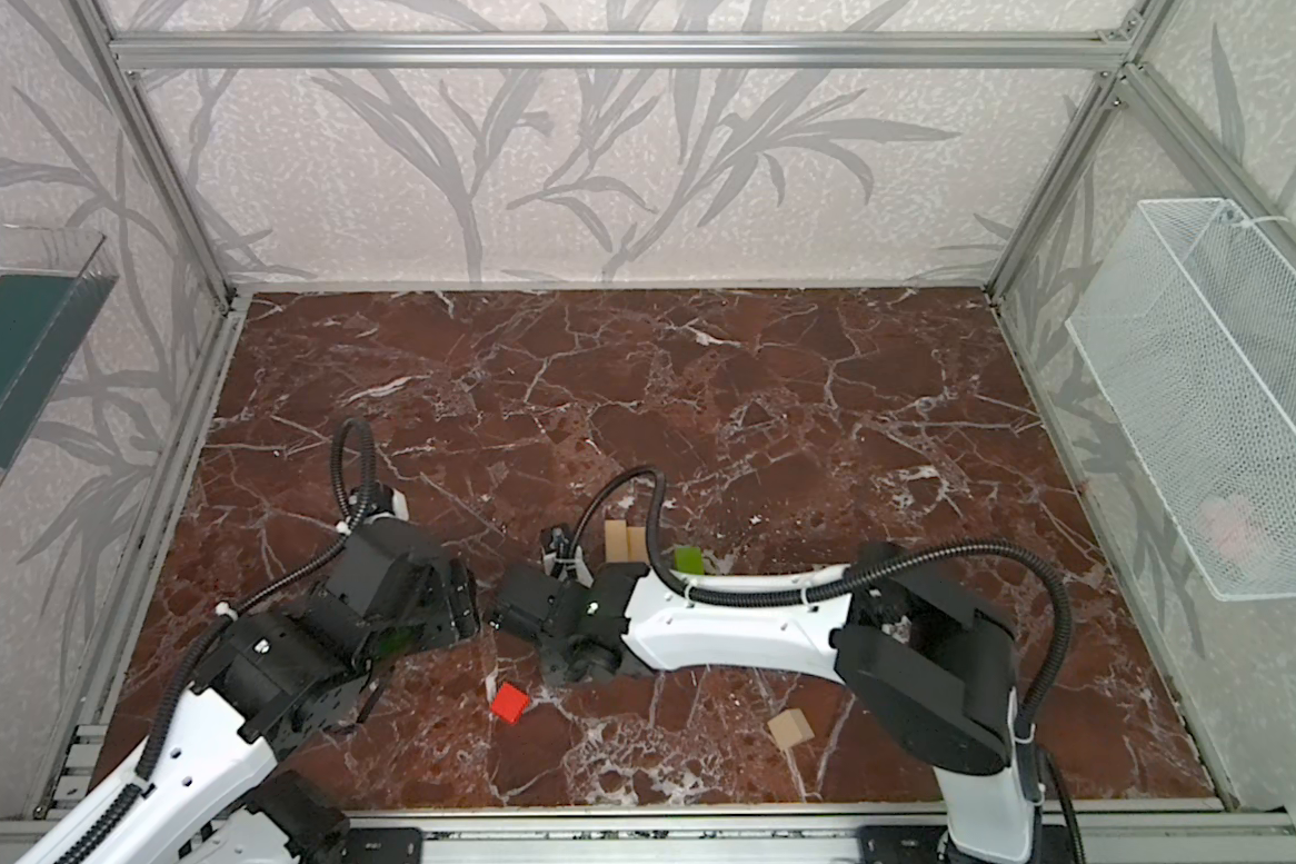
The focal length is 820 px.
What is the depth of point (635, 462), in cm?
104.6
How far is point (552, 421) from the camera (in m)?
1.089
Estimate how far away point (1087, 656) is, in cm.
89.2
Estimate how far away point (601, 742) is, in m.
0.829
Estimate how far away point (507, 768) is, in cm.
81.4
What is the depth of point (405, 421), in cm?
108.9
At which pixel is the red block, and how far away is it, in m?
(509, 702), 0.849 m
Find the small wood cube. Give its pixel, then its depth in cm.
(791, 728), 82.6 cm
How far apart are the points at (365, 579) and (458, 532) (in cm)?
42.3
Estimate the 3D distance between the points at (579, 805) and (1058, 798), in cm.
44.7
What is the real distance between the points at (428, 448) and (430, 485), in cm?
5.5
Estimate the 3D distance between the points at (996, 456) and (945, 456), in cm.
6.7
